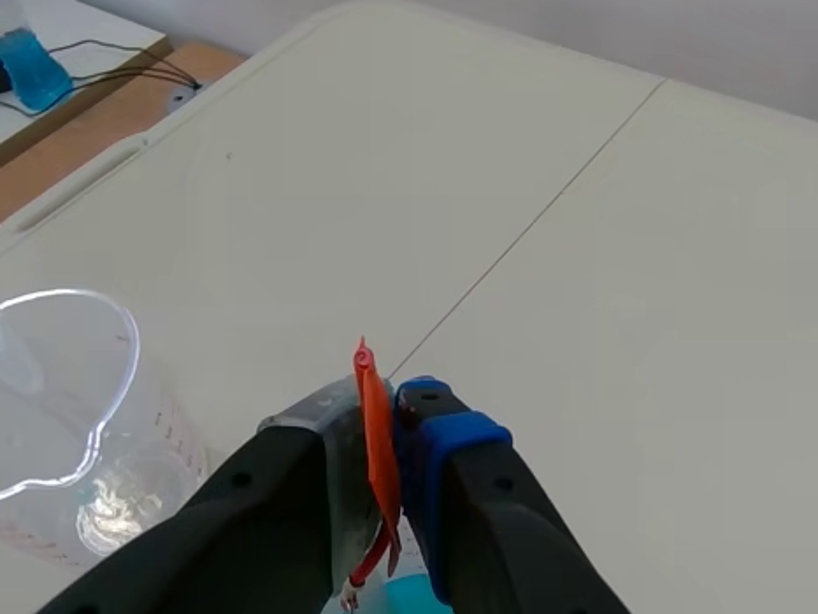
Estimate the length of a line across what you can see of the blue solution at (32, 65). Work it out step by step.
Physical span ≈ 5.7 cm
Edges: (12, 81), (49, 54)
Apparent span = √((49 - 12)² + (81 - 54)²) = 46 px
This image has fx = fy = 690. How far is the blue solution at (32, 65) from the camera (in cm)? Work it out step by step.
Distance from the camera = focal length × physical span / apparent span = 690 × 5.7 / 46 = 85.5 cm
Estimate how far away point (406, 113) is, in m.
0.446
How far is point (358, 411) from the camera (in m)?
0.114
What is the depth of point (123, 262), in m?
0.393
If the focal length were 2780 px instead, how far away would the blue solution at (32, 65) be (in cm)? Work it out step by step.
Distance from the camera = focal length × physical span / apparent span = 2780 × 5.7 / 46 = 344.5 cm
